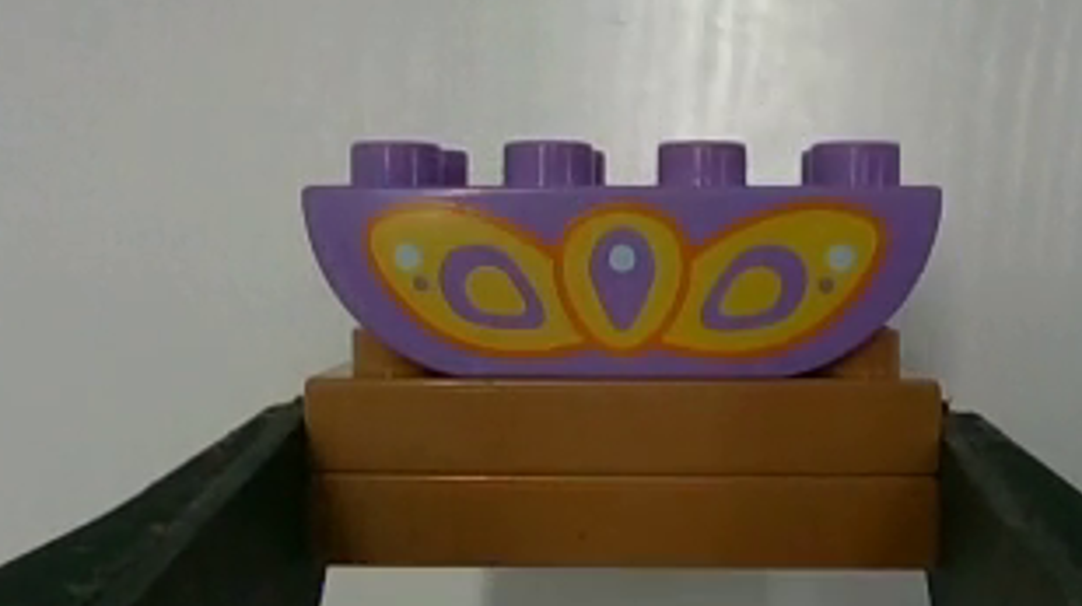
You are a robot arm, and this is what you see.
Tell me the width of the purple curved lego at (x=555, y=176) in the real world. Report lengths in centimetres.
about 1.9 centimetres
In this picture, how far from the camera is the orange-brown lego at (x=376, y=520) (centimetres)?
about 13.6 centimetres
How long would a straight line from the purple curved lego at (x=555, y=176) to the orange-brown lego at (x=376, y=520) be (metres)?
about 0.038 metres
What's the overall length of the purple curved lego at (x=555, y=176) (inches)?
about 2.4 inches
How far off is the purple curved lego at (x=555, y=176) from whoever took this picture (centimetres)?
about 13.8 centimetres
